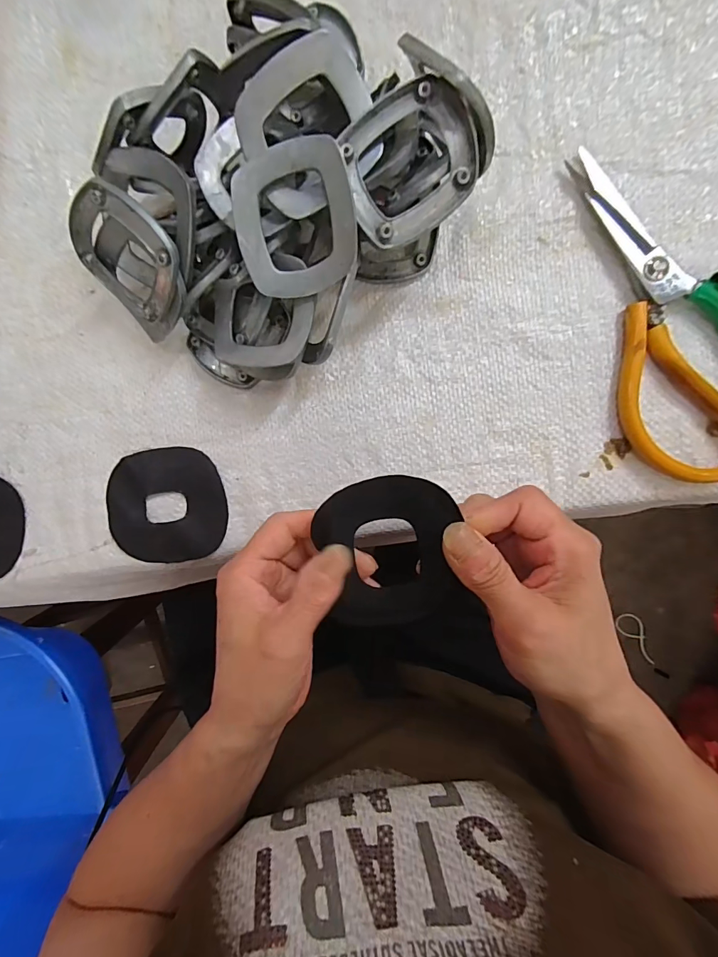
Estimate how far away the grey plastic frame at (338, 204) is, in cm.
20.2
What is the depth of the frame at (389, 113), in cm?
19.5
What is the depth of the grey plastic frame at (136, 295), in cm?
23.6
